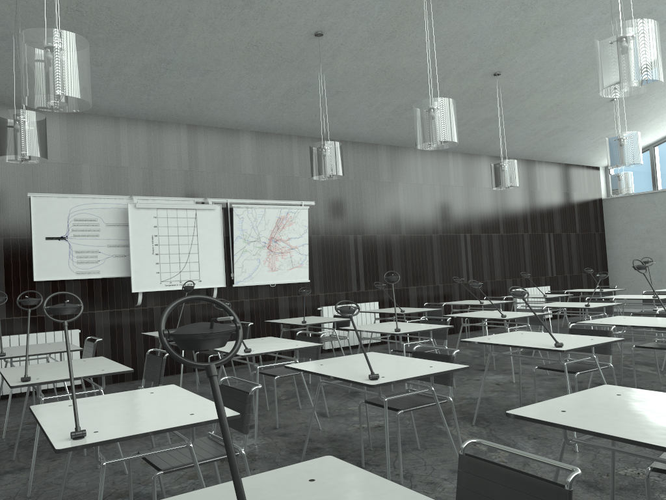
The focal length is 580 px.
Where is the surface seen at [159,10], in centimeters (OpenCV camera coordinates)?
(-169, -234, 562)

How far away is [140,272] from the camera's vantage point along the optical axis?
272 inches

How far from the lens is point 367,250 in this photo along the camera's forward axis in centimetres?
913

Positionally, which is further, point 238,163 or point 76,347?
point 238,163

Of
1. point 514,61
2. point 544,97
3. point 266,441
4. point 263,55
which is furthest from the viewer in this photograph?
point 544,97

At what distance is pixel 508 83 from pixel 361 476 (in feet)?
25.9

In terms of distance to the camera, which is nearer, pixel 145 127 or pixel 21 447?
pixel 21 447

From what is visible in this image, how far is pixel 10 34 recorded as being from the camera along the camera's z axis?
18.0ft

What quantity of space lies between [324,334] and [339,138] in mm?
4760

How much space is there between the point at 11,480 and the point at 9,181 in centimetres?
385

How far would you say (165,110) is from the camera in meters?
7.24

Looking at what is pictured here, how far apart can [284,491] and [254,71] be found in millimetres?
6056

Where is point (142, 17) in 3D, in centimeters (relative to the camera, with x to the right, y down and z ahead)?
(-187, -228, 566)

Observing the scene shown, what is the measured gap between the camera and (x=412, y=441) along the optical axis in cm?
409

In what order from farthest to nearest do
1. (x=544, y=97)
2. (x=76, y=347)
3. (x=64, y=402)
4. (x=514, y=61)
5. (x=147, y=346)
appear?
(x=544, y=97), (x=514, y=61), (x=147, y=346), (x=76, y=347), (x=64, y=402)

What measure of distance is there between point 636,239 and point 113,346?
10704 mm

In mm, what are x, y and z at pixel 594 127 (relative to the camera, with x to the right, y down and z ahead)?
(4860, -2270, 10734)

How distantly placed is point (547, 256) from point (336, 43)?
7.06m

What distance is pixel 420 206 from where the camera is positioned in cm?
984

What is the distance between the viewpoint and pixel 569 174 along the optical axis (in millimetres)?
12336

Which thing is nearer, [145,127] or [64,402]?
[64,402]

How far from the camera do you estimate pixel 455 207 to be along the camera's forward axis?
10320mm

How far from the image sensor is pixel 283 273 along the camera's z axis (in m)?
8.17
